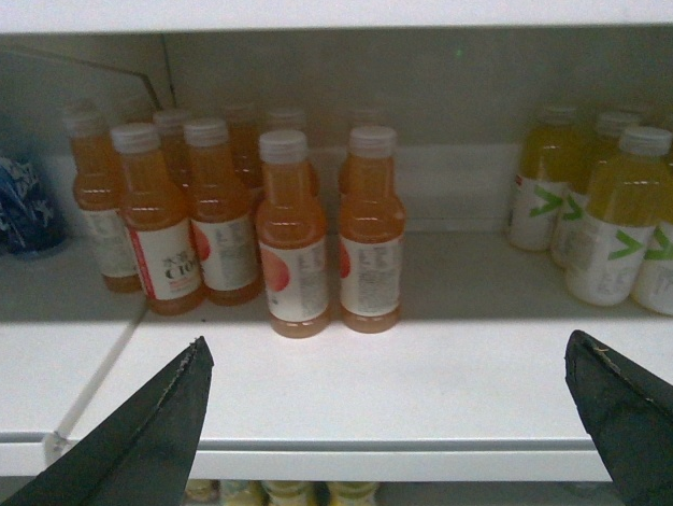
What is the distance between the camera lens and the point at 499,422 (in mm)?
335

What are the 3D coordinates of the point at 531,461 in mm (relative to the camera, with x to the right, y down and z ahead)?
(148, 158, 321)

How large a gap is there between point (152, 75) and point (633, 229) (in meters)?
0.541

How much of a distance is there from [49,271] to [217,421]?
346mm

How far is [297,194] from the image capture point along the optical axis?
37.3 centimetres

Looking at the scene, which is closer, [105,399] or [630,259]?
[105,399]

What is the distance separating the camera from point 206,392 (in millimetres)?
98

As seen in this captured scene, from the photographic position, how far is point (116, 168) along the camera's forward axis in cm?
44.5

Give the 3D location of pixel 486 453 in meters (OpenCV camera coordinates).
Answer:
(0.113, 0.151, 0.319)

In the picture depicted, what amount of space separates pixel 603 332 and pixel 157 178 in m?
0.456

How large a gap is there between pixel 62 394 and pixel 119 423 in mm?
365

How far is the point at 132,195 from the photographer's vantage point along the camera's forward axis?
40.6 cm

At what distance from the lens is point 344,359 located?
0.403 meters

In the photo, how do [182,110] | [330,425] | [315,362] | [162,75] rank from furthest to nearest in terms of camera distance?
[162,75] → [182,110] → [315,362] → [330,425]

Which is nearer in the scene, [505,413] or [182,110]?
[505,413]

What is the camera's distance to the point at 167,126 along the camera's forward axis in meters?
0.429

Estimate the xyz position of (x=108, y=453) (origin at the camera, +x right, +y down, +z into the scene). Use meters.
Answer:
(-0.035, 0.031, 0.067)

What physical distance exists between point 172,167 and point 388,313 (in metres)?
0.256

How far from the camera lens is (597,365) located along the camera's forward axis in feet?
0.282

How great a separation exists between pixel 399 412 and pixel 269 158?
0.232m

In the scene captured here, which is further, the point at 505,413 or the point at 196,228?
the point at 196,228

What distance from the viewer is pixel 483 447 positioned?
1.056 ft

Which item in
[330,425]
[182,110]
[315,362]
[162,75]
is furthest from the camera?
[162,75]
